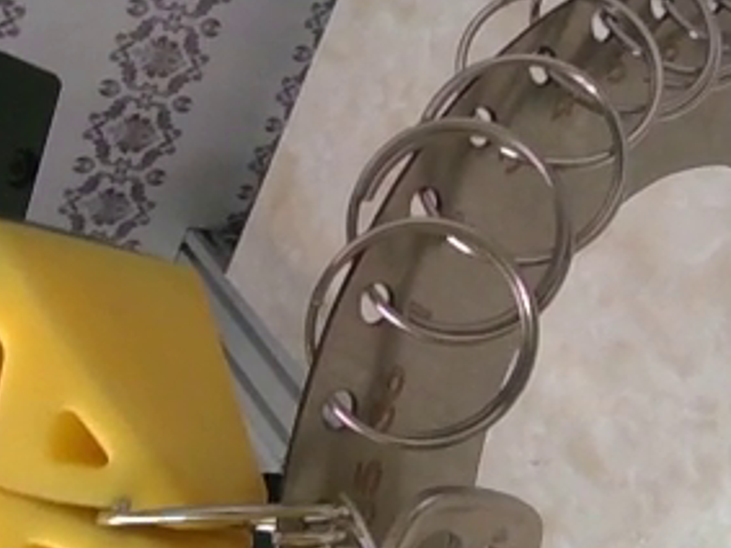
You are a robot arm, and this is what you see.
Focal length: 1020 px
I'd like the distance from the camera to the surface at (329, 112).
66.7 centimeters
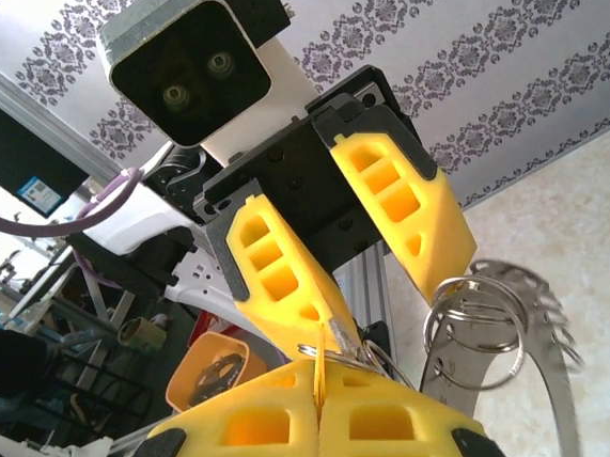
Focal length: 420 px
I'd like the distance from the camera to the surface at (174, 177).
29.4 centimeters
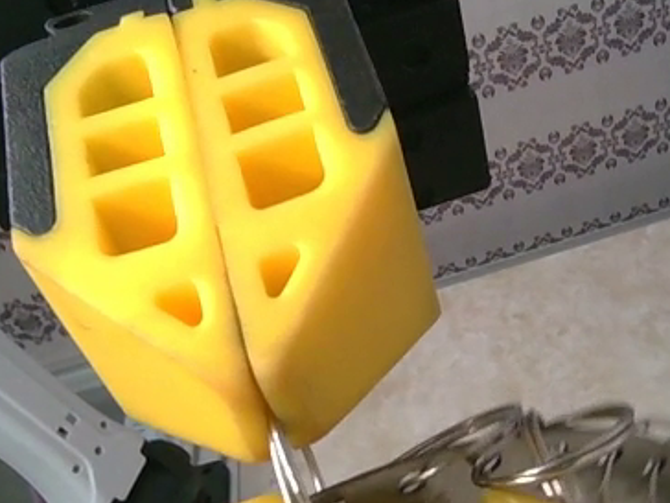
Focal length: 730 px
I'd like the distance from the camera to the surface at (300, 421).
8.2 centimeters
